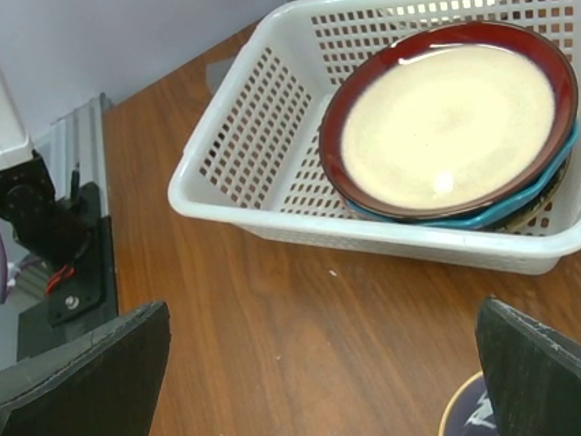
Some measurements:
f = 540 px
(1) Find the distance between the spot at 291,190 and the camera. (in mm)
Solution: That's 554 millimetres.
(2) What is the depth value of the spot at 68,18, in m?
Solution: Around 0.758 metres.
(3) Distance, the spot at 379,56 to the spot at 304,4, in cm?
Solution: Approximately 11.4 centimetres.
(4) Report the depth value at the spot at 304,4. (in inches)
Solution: Close to 21.6 inches.
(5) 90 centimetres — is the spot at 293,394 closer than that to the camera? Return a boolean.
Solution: True
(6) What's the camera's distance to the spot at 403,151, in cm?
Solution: It's about 42.8 centimetres away.
